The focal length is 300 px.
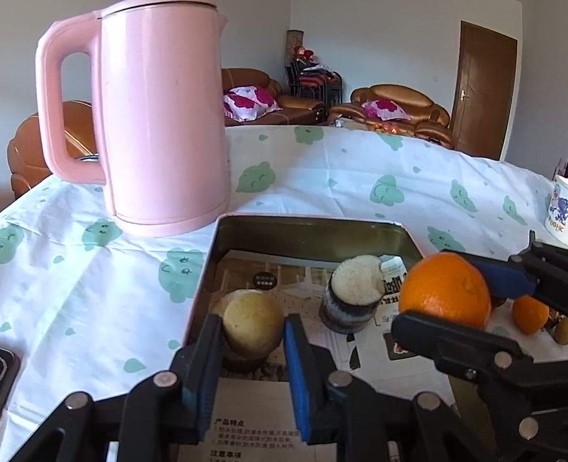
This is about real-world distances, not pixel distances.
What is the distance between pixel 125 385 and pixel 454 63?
15.074 feet

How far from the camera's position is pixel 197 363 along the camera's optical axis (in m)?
0.08

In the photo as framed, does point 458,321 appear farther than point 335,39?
No

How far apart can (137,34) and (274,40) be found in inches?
170.87

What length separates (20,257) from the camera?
19.8 centimetres

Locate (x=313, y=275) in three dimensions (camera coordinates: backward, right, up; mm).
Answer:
(-233, 23, -35)

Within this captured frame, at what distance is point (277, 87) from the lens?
11.446 feet

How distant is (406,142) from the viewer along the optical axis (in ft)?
1.40

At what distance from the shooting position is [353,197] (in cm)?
36.6

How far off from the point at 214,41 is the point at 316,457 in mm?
322

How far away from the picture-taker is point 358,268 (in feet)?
0.59

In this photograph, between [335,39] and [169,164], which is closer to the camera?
[169,164]

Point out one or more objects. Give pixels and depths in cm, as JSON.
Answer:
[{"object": "small yellowish-brown round fruit", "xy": [253, 322], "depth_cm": 10.6}, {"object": "pink kettle", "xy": [160, 112], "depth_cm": 22.4}, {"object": "open metal tin", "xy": [310, 232], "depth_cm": 23.2}]

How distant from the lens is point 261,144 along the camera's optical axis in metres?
0.40

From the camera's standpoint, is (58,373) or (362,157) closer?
(58,373)

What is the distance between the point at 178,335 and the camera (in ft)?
0.57

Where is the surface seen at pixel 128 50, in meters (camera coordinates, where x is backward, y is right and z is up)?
(-0.185, -0.122, 0.152)

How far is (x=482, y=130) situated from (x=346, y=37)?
7.746ft
